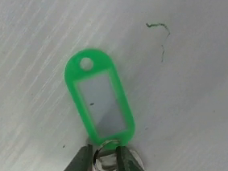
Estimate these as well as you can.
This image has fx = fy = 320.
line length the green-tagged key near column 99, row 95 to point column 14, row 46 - 4.1 centimetres
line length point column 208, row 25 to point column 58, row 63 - 6.5 centimetres
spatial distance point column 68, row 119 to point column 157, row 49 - 5.0 centimetres
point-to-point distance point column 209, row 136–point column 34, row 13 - 10.0 centimetres
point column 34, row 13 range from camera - 12.5 centimetres
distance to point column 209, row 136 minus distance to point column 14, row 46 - 2.8 centimetres
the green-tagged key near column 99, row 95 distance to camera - 14.0 centimetres
